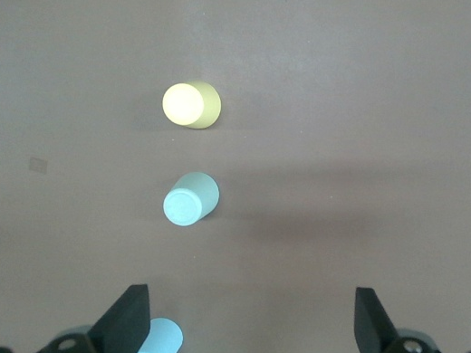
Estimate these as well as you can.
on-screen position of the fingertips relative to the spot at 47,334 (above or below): Above.
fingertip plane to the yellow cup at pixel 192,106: 33.3 centimetres.
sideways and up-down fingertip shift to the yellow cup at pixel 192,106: Left by 10.4 centimetres; up by 10.7 centimetres.
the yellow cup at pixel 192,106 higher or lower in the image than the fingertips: Higher.
